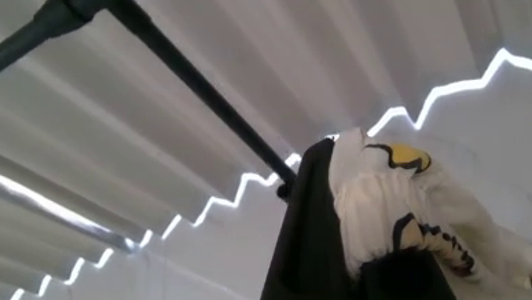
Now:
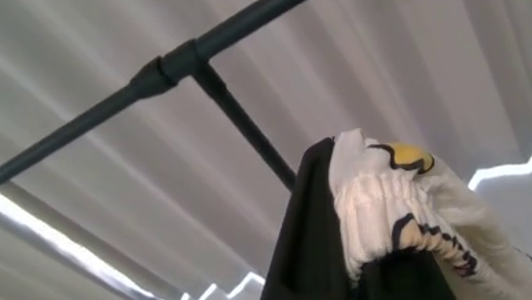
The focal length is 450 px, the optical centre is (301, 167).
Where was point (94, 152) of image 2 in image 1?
[30, 80]
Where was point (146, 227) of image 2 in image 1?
[99, 163]
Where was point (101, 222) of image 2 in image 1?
[50, 159]
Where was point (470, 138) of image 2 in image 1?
[430, 61]
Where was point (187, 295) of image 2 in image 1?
[151, 231]
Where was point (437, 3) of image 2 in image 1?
out of view
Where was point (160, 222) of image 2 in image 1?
[113, 156]
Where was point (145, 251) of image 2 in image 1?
[101, 186]
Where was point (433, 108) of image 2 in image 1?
[392, 30]
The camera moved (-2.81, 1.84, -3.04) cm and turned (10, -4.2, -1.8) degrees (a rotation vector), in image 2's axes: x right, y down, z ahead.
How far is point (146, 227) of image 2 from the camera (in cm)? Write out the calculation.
Match in image 1: (99, 163)
Lens distortion: small
Without the rotation = (99, 163) rotated by (-10, 4.2, 1.8) degrees = (134, 235)
Disparity in x = 134 - 146 = -12 px
Pixels from centre = 134 - 301 = -167 px
Depth = (focal length * move right - pixels from centre * move ahead) / disparity = (450 * (-2.81) - (-167) * (-3.04)) / (-12) = (-1264.5 - 507.68) / (-12) = -1772.18 / (-12) = 147.7 cm
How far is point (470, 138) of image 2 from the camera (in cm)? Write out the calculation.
Match in image 1: (430, 61)
Lens distortion: small
Without the rotation = (430, 61) rotated by (-10, 4.2, 1.8) degrees = (465, 144)
Disparity in y = 144 - 138 = 6 px, too small to triangulate
Depth by eye ≈ 136.2 cm
